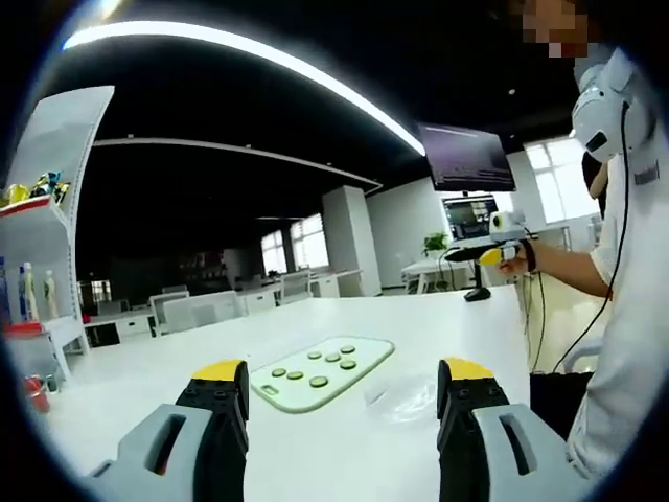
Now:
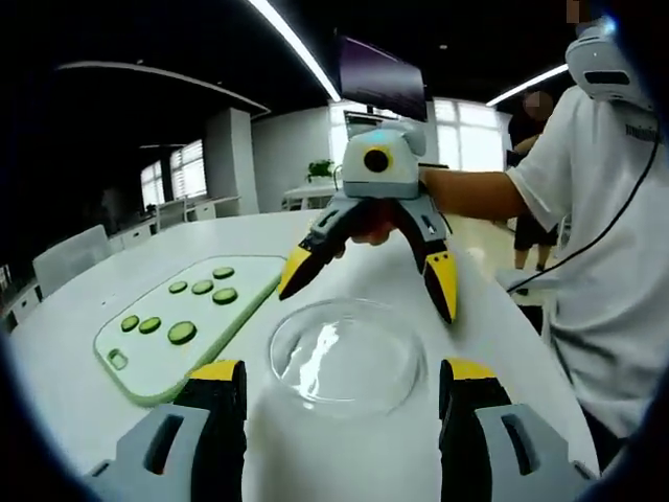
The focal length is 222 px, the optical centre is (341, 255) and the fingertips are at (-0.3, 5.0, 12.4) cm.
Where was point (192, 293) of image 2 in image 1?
[325, 360]
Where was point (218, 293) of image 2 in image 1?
[344, 363]
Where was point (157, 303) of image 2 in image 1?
[299, 363]
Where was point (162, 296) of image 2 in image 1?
[303, 359]
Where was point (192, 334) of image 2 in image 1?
[325, 383]
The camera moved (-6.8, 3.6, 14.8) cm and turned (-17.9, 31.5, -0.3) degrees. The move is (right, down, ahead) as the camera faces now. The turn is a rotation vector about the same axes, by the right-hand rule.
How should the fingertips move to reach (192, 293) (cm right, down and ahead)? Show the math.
Match in image 1: (325, 360)
Lens distortion: too large to triangulate
Depth by eye ≈ 23.6 cm
Right of the camera ≈ -19.1 cm
Down from the camera ≈ 4.9 cm
From the fingertips = (right, down, depth) - fingertips = (-19.1, 4.9, 23.6) - (-0.3, 5.0, 12.4) = (-18.8, -0.1, 11.2) cm
If I closed now, would that point be between the fingertips? no
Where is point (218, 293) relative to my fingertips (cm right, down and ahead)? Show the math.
Match in image 1: (344, 363)
Lens distortion: too large to triangulate
Depth by eye ≈ 22.7 cm
Right of the camera ≈ -14.2 cm
Down from the camera ≈ 4.5 cm
From the fingertips = (right, down, depth) - fingertips = (-14.2, 4.5, 22.7) - (-0.3, 5.0, 12.4) = (-13.9, -0.5, 10.3) cm
If I closed now, would that point be between the fingertips? no
